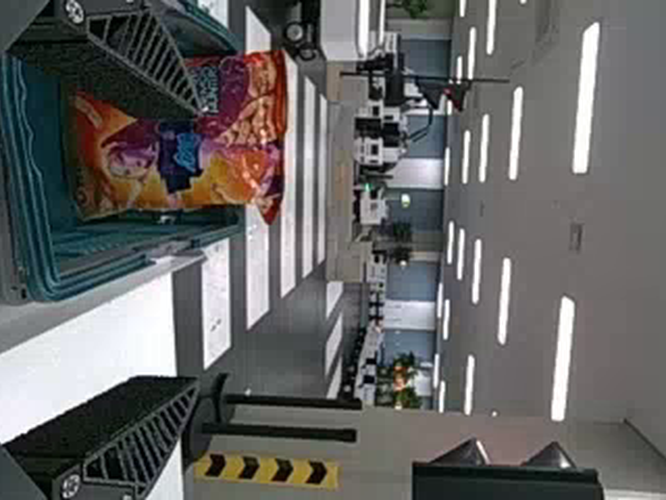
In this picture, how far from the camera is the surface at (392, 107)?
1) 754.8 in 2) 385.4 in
2) 385.4 in
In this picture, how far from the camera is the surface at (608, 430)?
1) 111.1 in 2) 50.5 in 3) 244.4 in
1) 111.1 in
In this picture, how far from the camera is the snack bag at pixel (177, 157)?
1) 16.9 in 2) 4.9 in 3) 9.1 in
1) 16.9 in
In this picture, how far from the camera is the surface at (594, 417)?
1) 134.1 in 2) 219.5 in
1) 134.1 in
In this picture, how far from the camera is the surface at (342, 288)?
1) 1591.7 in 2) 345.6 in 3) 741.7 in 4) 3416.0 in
2) 345.6 in
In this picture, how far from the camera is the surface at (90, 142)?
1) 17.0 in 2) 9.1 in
1) 17.0 in
